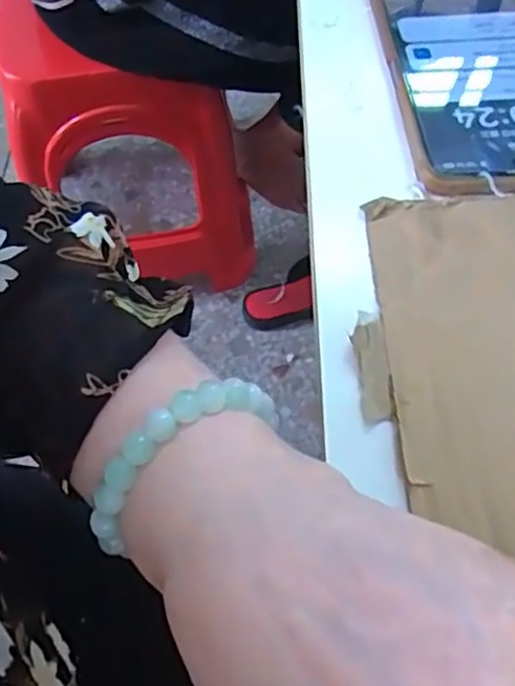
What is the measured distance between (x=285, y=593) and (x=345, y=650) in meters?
0.02

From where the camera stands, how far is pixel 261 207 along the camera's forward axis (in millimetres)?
1293

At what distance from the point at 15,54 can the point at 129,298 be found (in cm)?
67.3

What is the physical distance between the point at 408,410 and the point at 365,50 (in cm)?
19.0

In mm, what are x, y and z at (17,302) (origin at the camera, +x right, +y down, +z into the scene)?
(-88, -15, 234)

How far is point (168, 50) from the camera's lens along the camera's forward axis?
28.74 inches

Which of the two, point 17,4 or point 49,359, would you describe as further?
point 17,4

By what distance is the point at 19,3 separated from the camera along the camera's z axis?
0.71m

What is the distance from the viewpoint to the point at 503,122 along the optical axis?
11.59 inches

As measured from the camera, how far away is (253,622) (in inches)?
6.92

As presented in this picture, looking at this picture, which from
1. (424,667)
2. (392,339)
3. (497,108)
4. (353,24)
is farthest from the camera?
(353,24)

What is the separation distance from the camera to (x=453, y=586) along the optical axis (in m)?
0.17

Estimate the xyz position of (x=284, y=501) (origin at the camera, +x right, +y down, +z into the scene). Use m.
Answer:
(0.006, 0.040, 0.188)

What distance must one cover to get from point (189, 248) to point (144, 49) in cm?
38.2

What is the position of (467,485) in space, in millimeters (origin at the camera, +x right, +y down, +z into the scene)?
(64, 42, 230)

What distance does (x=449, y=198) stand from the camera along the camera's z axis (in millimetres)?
282

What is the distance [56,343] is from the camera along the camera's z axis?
0.757 feet

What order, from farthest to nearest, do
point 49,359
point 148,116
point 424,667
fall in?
point 148,116 > point 49,359 > point 424,667

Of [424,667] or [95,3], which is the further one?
[95,3]

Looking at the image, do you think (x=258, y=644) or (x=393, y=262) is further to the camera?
(x=393, y=262)

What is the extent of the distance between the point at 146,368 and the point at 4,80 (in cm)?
68.6

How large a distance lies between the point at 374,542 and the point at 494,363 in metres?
0.10

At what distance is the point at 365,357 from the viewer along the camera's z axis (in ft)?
0.82
